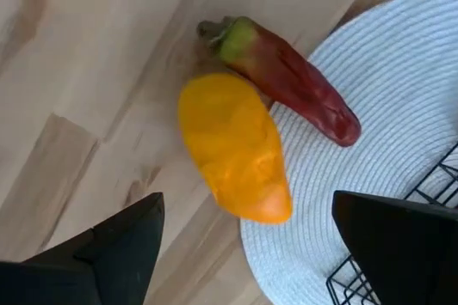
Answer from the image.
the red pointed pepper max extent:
135 mm
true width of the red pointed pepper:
35 mm
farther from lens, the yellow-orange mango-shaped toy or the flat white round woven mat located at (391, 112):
the flat white round woven mat
